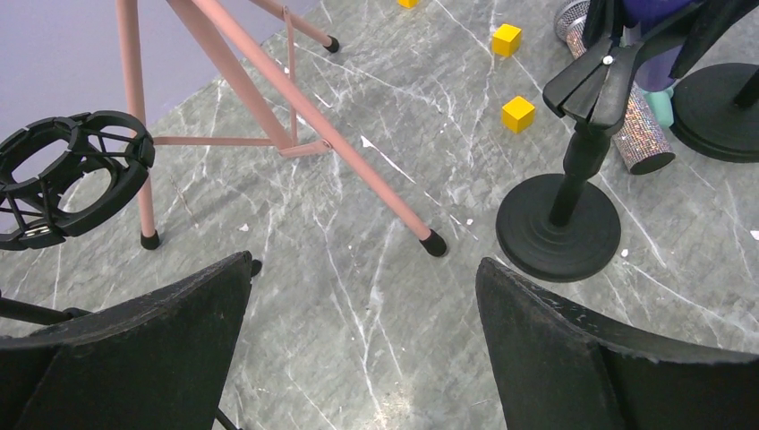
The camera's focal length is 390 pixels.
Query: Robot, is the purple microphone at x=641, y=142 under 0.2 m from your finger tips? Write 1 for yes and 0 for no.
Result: 0
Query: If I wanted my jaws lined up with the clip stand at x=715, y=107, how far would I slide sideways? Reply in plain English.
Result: The TCP must translate sideways to align with the clip stand at x=715, y=107, by 0.334 m right.
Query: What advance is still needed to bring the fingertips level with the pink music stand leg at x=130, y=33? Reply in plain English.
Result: Measured along the approach axis, the fingertips are short of the pink music stand leg at x=130, y=33 by 0.202 m.
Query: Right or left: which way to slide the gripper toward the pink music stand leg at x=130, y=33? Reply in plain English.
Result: Compared with the jaws, the pink music stand leg at x=130, y=33 is off to the left.
